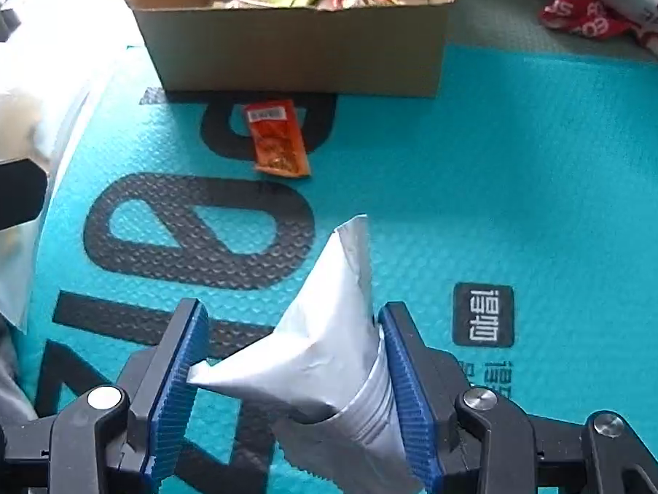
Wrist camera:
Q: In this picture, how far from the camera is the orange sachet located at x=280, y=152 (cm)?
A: about 31.0 cm
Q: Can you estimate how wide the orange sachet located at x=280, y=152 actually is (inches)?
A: about 1.4 in
